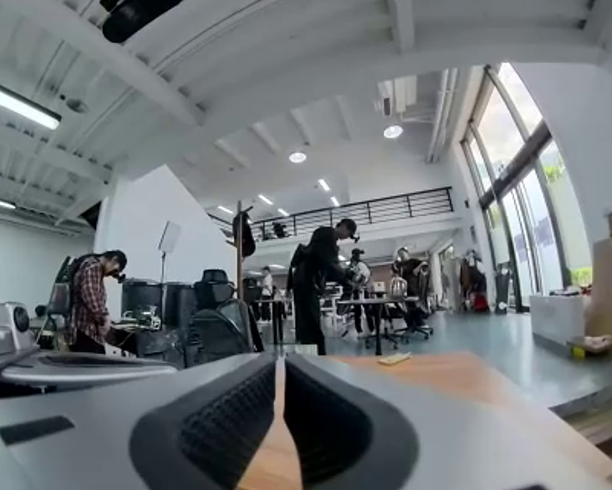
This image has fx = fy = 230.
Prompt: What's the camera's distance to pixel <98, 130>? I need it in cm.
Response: 188.0

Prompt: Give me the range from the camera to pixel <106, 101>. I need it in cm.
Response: 156.5

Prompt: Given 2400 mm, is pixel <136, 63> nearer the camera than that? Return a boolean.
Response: True

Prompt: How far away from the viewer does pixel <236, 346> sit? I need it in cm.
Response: 111.4

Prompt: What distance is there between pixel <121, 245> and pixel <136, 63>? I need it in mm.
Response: 2427

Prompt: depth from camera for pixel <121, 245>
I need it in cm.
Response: 266.6

